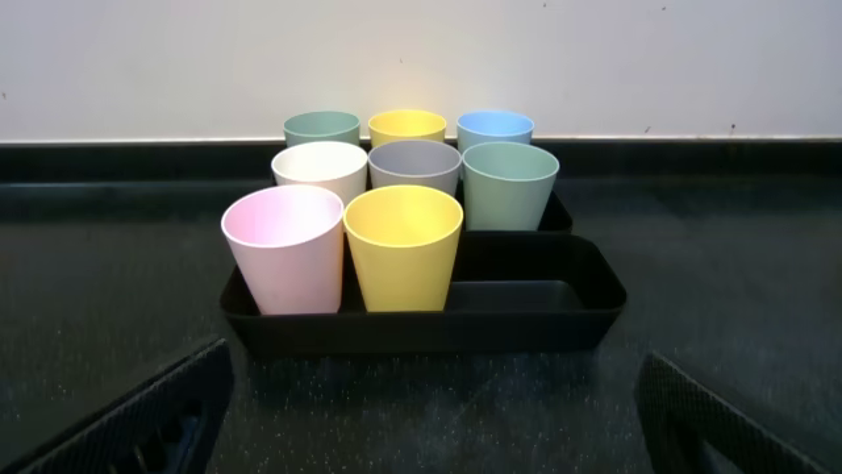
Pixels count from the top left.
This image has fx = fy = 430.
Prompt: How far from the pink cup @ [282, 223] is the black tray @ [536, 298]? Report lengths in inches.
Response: approx. 7.8 inches

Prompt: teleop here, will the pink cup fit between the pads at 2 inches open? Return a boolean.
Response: false

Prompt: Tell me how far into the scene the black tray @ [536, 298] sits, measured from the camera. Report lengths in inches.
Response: approx. 13.1 inches

